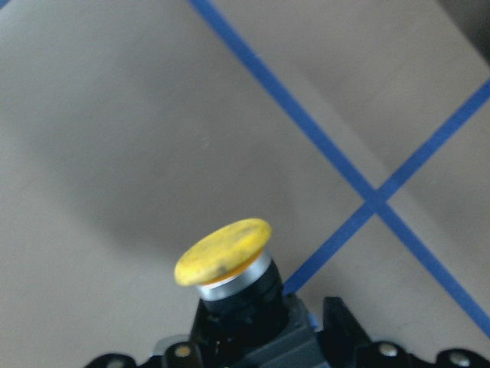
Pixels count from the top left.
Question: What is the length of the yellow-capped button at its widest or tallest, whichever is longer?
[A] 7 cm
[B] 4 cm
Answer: [B] 4 cm

